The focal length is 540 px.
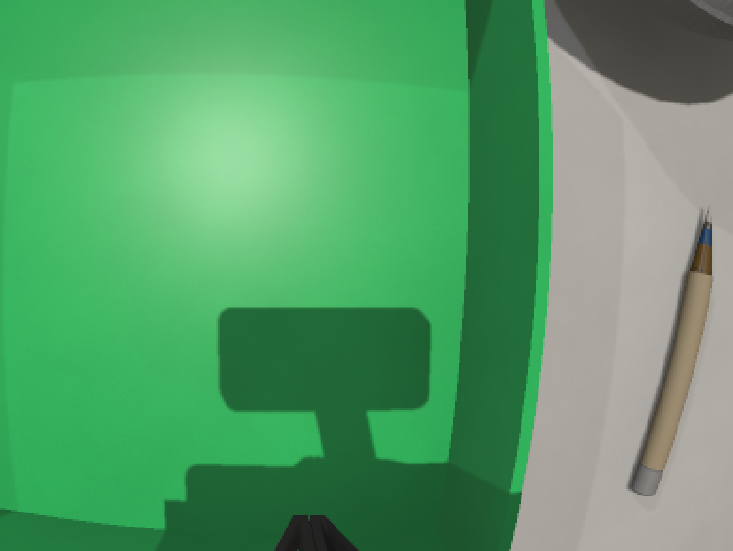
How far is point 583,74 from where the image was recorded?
179 mm

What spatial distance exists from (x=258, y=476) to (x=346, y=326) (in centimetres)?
5.6

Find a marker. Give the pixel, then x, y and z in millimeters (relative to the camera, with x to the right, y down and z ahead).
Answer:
(677, 365), at (120, 32, 183)

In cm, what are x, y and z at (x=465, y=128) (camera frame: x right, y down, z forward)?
(3.2, -4.7, 16.9)

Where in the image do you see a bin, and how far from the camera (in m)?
(185, 232), 0.156 m

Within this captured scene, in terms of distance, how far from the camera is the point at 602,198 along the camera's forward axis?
0.182 m

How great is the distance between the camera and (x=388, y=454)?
0.170 metres

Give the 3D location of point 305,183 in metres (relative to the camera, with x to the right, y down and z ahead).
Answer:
(-0.018, -0.028, 0.161)

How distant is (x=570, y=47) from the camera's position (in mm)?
178

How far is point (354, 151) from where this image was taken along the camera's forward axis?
0.163 meters

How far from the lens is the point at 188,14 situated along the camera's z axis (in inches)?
5.98

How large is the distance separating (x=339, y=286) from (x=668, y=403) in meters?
0.134

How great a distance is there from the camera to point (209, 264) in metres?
0.157

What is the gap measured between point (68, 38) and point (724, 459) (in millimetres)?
310

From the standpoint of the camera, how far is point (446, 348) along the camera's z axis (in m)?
0.171
